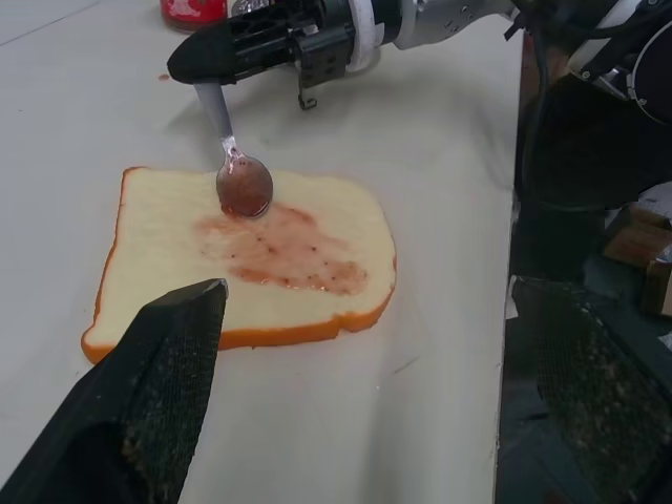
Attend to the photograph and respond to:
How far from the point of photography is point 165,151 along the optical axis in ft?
0.832

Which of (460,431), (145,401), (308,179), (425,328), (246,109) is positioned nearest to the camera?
(145,401)

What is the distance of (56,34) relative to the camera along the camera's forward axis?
0.330 metres

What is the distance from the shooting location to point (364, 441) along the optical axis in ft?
0.522

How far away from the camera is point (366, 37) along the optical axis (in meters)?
0.234

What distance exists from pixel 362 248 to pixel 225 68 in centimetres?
12.5

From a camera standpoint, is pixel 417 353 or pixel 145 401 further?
pixel 417 353

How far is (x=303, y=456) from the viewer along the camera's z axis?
152 millimetres

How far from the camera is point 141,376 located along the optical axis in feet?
0.202

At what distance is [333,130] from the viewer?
29.3cm

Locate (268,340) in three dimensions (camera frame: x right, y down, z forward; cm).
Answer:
(-2.9, 3.7, 17.7)

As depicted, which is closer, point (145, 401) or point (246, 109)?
point (145, 401)

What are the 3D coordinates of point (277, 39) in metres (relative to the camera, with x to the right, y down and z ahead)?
(-0.033, -0.120, 0.228)

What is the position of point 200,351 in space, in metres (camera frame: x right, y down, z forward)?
(-0.027, 0.019, 0.083)

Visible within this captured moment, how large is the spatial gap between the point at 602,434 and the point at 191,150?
0.251 meters

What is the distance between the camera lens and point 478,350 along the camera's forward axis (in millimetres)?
192

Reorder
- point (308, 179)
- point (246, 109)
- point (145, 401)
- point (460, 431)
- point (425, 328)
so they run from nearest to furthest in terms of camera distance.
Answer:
point (145, 401) → point (460, 431) → point (425, 328) → point (308, 179) → point (246, 109)

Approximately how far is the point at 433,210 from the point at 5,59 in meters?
0.323

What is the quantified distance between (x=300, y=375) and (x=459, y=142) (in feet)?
0.715

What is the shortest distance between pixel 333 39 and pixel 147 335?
21.1cm

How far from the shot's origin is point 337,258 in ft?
0.671

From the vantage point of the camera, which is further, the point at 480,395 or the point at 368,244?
the point at 368,244
